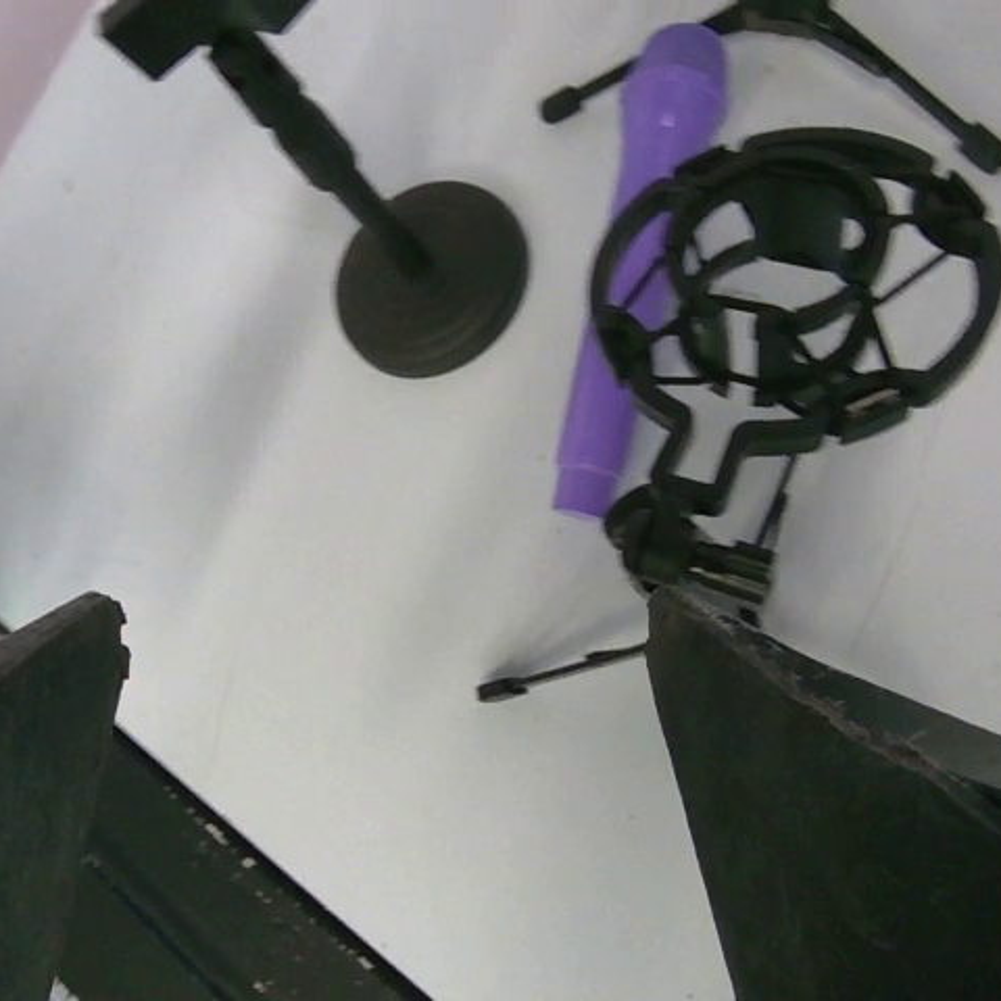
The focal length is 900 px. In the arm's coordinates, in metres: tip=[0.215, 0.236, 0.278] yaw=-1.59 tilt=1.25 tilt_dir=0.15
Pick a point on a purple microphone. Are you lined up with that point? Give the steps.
Purple microphone: at (676, 84)
Going straight down, the gripper lands at: (676, 727)
Gap right in the image ≈ 0.036 m
Gap up in the image ≈ 0.277 m
Image right, in the arm's axes = (cos(yaw), sin(yaw)) = (cos(-1.59), sin(-1.59)) = (-0.019, -1.000)
Image up, in the arm's axes = (-sin(yaw), cos(yaw)) = (1.000, -0.019)
Move = gap right × image right + gap up × image up = 0.036 × (-0.019, -1.000) + 0.277 × (1.000, -0.019) = (0.276, -0.041) m
Goal = tip + move = (0.215, 0.236) + (0.276, -0.041) = (0.491, 0.195) m
Distance to move = √(0.276² + (-0.041)²) = 0.279 m
Lined up (within 0.02 m)? 0.279 ≥ 0.02, so no
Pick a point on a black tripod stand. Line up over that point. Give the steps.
Black tripod stand: at (985, 147)
Going straight down, the gripper lands at: (676, 727)
Gap right in the image ≈ 0.149 m
Gap up in the image ≈ 0.227 m
Image right, in the arm's axes = (cos(yaw), sin(yaw)) = (cos(-1.59), sin(-1.59)) = (-0.019, -1.000)
Image up, in the arm's axes = (-sin(yaw), cos(yaw)) = (1.000, -0.019)
Move = gap right × image right + gap up × image up = 0.149 × (-0.019, -1.000) + 0.227 × (1.000, -0.019) = (0.224, -0.153) m
Goal = tip + move = (0.215, 0.236) + (0.224, -0.153) = (0.439, 0.083) m
Distance to move = √(0.224² + (-0.153)²) = 0.271 m
Lined up before the move (within 0.02 m)? 0.271 ≥ 0.02, so no
